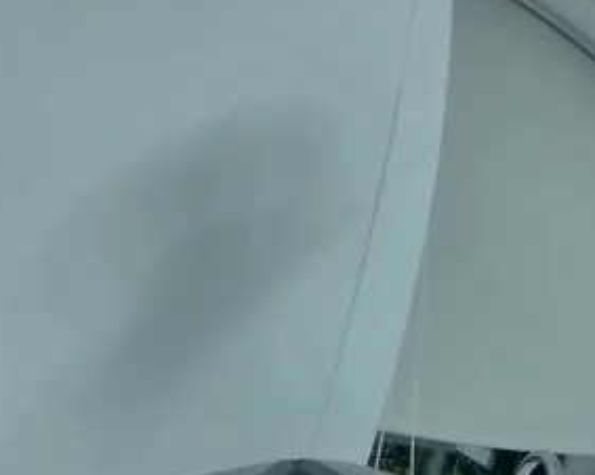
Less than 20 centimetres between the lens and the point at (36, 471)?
No
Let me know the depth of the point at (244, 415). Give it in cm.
About 41.0 centimetres
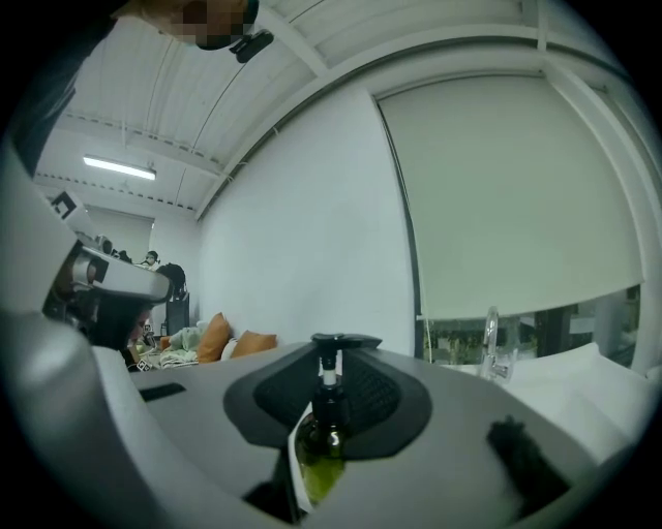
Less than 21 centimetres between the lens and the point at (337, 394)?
Yes
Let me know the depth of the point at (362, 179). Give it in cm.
About 67.5 centimetres
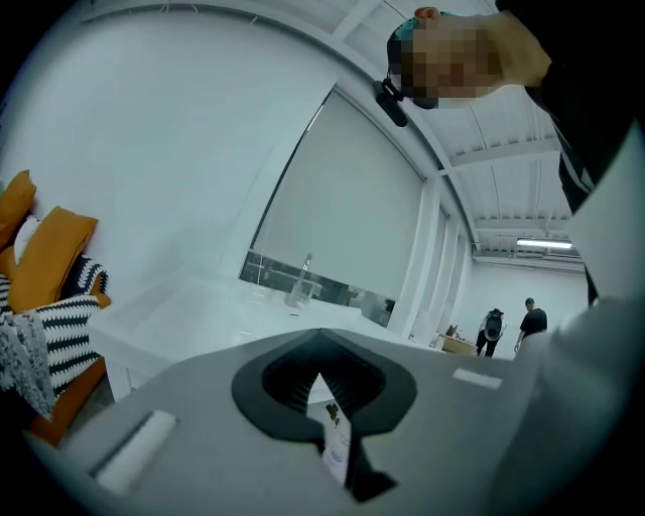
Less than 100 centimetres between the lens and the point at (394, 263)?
No
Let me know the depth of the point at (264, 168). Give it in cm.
About 64.1 centimetres
